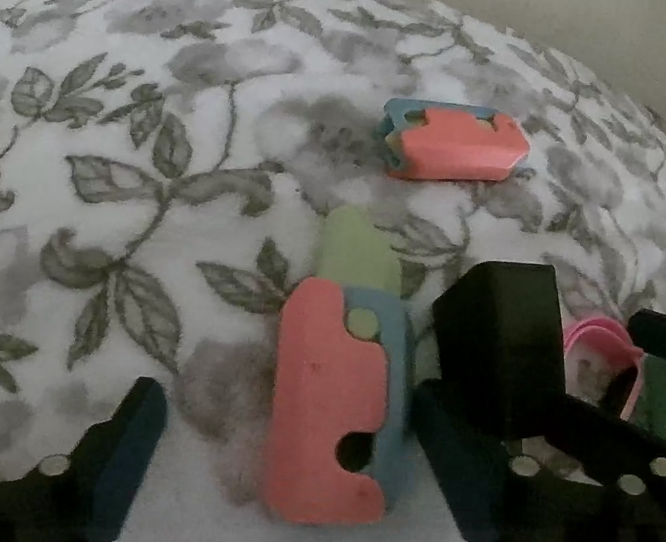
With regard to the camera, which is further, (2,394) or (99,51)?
(99,51)

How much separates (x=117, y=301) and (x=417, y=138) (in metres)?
0.130

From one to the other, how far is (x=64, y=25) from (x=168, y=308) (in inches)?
8.46

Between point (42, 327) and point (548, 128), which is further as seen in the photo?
point (548, 128)

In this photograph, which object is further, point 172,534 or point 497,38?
point 497,38

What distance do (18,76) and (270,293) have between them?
197 millimetres

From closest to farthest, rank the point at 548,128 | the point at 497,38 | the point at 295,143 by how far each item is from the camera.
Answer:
the point at 295,143 → the point at 548,128 → the point at 497,38

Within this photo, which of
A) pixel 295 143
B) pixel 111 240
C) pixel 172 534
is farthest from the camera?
pixel 295 143

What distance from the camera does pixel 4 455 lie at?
9.1 centimetres

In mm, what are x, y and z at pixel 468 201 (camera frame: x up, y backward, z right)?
(31, -173, 61)

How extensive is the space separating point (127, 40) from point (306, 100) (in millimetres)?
114

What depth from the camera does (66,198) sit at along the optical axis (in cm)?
13.5

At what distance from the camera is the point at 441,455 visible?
96 mm

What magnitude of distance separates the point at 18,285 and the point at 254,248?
9.1 centimetres

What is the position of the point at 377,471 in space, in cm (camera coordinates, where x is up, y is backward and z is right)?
(-5.5, -10.2, 1.3)

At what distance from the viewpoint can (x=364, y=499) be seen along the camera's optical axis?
98 millimetres

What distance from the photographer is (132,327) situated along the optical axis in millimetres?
121

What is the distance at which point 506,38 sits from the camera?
10.40 inches

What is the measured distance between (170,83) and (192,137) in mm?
42

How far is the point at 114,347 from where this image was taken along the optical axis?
4.60 inches

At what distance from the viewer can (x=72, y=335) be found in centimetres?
11.5

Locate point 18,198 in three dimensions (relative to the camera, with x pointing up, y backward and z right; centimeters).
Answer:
(3.1, -13.0, -12.9)

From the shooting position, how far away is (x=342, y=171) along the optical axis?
16.6 cm
